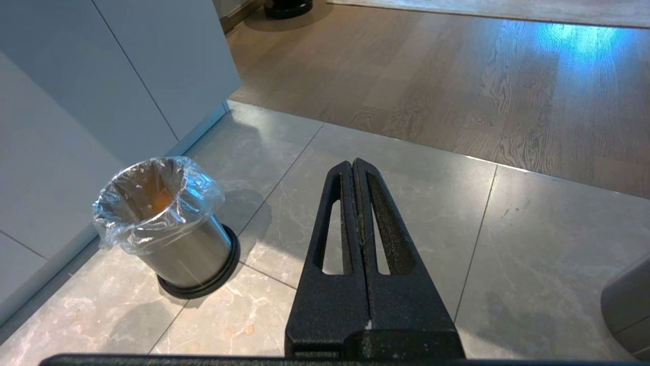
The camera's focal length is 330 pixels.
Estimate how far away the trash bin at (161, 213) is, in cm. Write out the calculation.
Actual size ≈ 35.0 cm
Opposite edges: (111, 179), (236, 265)
Size in the image = sqrt((236 - 111)^2 + (265 - 179)^2) = 152 px
Depth = focal length * actual size / size in the image = 330 * 35.0 / 152 = 76.0 cm
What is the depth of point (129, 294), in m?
0.843
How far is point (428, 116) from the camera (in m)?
1.139
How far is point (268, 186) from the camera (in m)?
1.018
